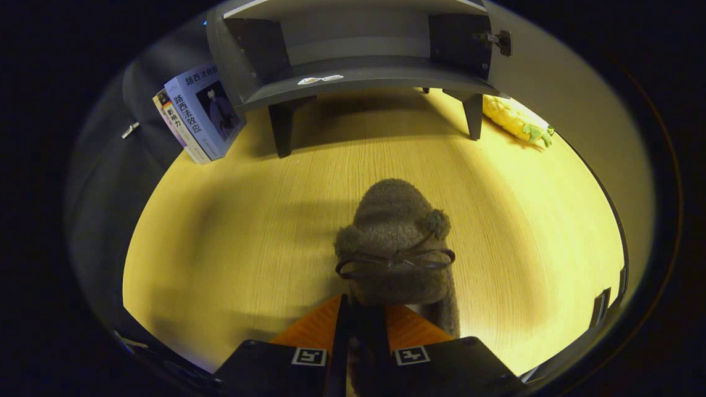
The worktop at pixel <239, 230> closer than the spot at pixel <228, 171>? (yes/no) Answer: yes
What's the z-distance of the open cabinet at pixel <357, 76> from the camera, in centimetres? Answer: 20.6 cm
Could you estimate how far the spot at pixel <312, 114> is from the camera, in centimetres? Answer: 40.8 cm
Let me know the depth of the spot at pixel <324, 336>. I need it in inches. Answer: 3.2 in
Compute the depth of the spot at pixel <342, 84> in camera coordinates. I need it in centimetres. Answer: 20.1 cm
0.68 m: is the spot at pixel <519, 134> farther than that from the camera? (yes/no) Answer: no
